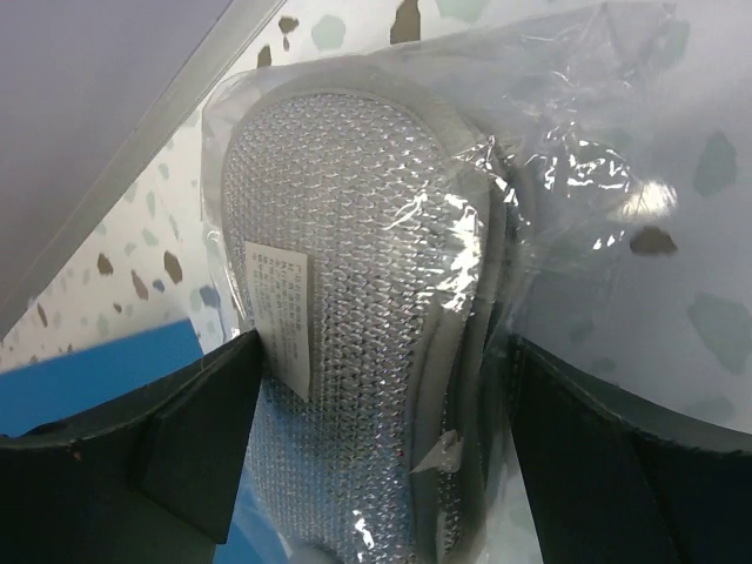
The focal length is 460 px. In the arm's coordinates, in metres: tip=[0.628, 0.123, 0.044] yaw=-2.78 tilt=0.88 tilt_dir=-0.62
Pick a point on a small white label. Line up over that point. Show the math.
Small white label: at (277, 273)
Where the gripper would land: (381, 344)
Error right in the image: about -0.010 m
Error up in the image: about 0.026 m
Image right, in the arm's axes = (cos(yaw), sin(yaw)) = (cos(-2.78), sin(-2.78)) = (-0.935, -0.354)
Image up, in the arm's axes = (-sin(yaw), cos(yaw)) = (0.354, -0.935)
Move = error right * image right + error up * image up = -0.010 * (-0.935, -0.354) + 0.026 * (0.354, -0.935) = (0.019, -0.021) m
Target = tip + move = (0.628, 0.123) + (0.019, -0.021) = (0.647, 0.102) m
Distance to move = sqrt(0.019^2 + (-0.021)^2) = 0.028 m
Lined up to begin with (within 0.02 m)? 0.028 >= 0.02, so no
